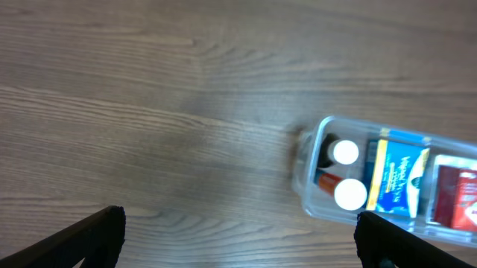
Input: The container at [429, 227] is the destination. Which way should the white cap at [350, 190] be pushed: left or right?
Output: right
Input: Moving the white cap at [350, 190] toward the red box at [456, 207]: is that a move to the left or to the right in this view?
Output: right
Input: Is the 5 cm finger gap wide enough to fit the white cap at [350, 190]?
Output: yes
